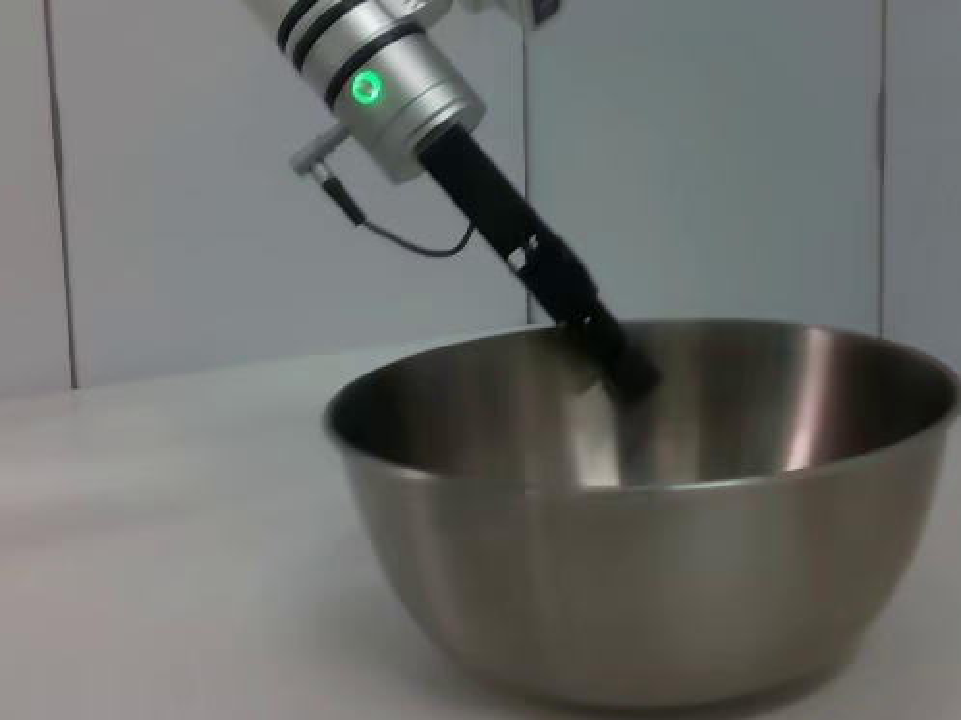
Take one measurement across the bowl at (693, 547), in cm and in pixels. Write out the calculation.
True size ≈ 18.0 cm
Edge pixels: (365, 525), (928, 506)
Size in pixels = √((928 - 365)² + (525 - 506)²) = 563 px
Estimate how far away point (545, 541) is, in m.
0.336
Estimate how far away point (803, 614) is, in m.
0.353
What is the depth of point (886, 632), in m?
0.427
